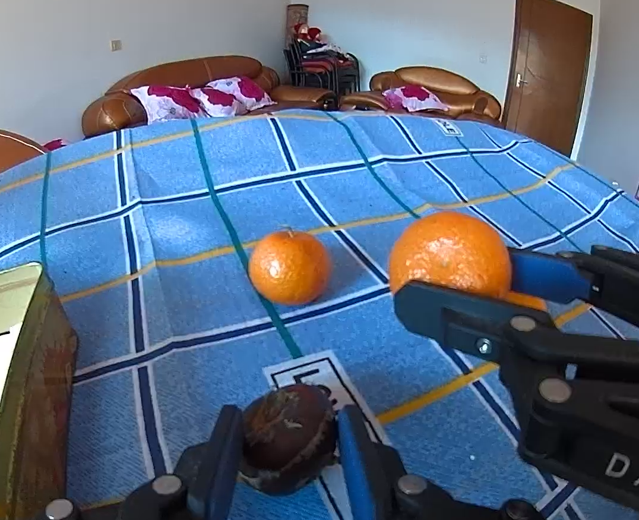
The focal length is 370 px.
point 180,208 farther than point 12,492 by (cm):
21
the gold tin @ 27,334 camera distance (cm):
11
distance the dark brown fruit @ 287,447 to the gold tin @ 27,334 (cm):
12
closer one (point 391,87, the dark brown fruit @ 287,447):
dark brown fruit @ 287,447
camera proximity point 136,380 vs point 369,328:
point 136,380
